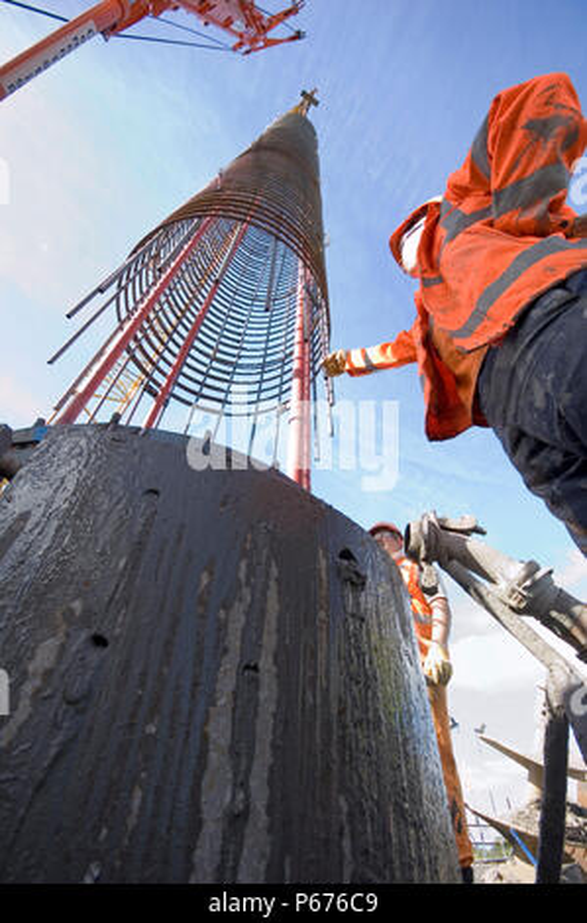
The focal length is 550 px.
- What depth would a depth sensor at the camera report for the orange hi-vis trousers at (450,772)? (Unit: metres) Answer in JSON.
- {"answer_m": 2.33}
